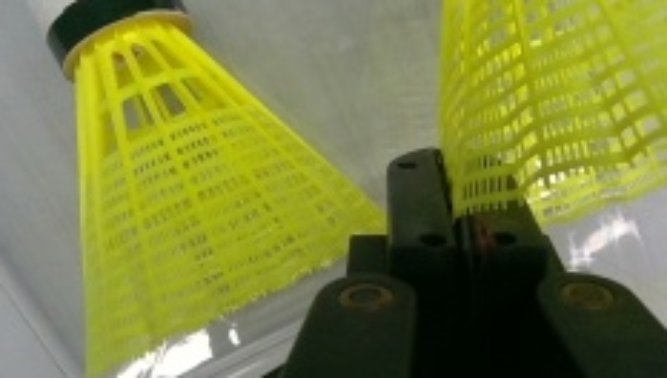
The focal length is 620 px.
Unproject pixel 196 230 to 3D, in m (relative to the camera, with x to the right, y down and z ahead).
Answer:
(-0.023, 0.007, 0.111)

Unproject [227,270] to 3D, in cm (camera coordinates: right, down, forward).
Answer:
(-1.8, 1.4, 10.8)

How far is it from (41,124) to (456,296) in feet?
0.364

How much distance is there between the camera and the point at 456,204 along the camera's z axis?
0.325ft

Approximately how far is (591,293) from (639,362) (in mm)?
16

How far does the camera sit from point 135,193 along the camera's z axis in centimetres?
11.4

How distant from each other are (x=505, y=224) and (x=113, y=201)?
6.9 cm

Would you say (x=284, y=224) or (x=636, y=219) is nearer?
(x=284, y=224)

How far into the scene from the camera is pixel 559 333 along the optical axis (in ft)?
0.228

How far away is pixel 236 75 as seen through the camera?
154mm

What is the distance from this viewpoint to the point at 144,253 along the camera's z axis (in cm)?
11.1

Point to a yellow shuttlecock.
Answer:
[602, 70]

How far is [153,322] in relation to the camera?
0.102 metres

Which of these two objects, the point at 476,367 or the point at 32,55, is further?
the point at 32,55

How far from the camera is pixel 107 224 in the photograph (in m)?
0.114

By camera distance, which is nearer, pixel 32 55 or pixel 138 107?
pixel 138 107

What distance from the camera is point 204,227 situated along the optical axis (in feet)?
0.364

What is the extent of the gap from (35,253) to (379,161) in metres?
0.086
